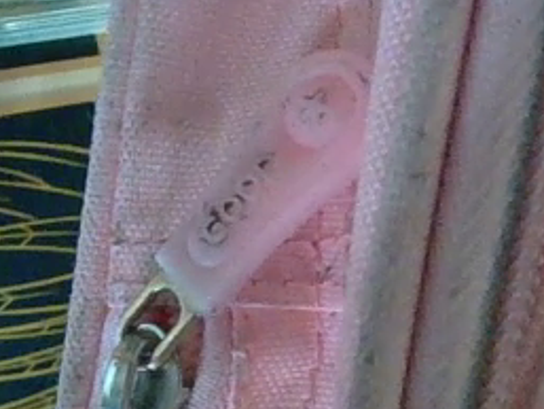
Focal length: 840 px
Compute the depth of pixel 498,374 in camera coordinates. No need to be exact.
7 cm
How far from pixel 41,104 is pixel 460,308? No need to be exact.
82 cm
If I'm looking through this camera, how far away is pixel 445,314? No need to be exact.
7 cm
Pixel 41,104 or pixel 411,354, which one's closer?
pixel 411,354
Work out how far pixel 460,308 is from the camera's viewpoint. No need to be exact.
7 cm
